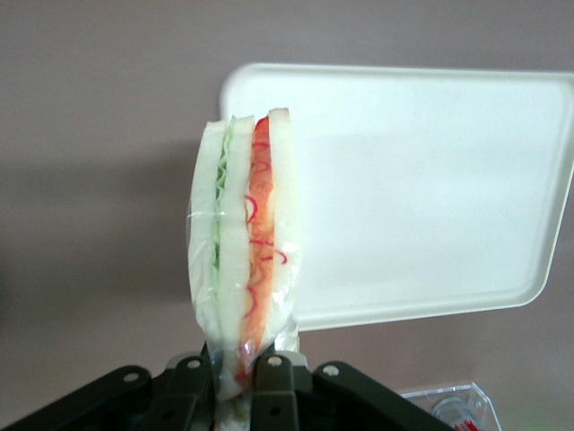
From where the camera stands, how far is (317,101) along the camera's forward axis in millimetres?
321

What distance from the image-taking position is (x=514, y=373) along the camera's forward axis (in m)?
0.469

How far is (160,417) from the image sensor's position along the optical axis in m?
0.084

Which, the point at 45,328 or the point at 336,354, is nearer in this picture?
the point at 45,328

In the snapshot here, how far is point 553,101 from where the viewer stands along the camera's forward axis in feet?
1.193

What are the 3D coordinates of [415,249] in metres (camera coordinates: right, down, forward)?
(0.139, 0.032, 0.384)

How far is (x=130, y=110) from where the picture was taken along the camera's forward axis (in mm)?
296

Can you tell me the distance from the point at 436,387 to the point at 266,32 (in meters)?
0.460

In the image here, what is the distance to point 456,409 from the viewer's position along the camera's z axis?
46.1 centimetres

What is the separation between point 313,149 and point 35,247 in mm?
270

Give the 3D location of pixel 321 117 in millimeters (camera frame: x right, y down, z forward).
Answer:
(30, -96, 325)

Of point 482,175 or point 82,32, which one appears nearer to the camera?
point 82,32

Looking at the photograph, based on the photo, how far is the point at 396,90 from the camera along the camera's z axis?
331mm

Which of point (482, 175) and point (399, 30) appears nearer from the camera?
point (399, 30)

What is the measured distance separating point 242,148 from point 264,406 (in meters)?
0.109

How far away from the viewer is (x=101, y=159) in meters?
0.303

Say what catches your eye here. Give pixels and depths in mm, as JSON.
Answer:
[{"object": "sandwich", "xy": [243, 243], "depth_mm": 132}]

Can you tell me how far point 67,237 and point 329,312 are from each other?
271 mm
